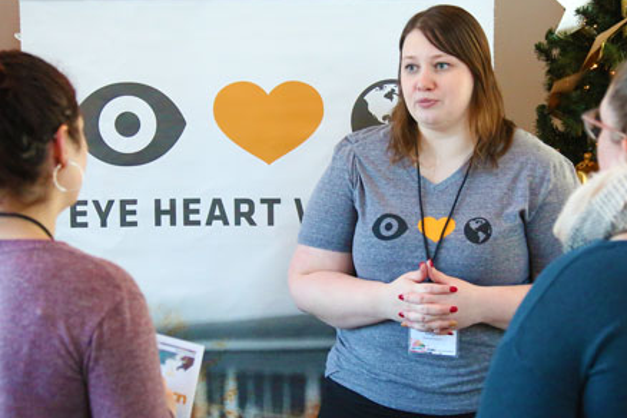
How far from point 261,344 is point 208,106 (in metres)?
0.70

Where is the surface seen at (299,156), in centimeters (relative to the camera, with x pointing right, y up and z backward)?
(-4, 15, -211)

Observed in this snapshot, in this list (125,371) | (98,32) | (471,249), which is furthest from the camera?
(98,32)

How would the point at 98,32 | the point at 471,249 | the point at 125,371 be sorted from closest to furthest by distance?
the point at 125,371 < the point at 471,249 < the point at 98,32

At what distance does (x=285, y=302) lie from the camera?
2129mm

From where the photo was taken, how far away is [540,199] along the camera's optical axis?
62.4 inches

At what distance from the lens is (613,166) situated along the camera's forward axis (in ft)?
3.01

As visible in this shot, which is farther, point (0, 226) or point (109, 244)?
point (109, 244)

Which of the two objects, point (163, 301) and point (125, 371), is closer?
point (125, 371)

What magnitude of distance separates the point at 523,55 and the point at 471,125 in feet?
6.23

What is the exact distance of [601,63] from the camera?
8.31 ft

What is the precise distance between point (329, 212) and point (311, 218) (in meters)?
0.06

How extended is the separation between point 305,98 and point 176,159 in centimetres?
41

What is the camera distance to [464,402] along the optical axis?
1524 millimetres

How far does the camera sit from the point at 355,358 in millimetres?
1630

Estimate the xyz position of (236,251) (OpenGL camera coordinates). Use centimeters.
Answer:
(-22, -12, -210)

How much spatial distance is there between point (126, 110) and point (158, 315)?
1.95 feet

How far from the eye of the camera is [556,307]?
0.85 m

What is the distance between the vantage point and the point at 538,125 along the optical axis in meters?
2.78

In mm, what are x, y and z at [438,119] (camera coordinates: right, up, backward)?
(276, 197, -1621)

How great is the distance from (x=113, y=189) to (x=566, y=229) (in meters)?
1.43

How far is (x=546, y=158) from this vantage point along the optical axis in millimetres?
1617

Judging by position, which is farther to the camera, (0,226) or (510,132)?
(510,132)
